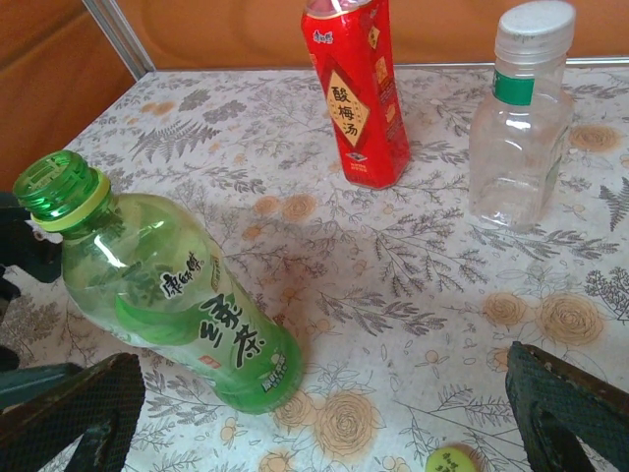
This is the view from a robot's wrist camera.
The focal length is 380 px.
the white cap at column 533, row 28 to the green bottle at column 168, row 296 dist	239 mm.
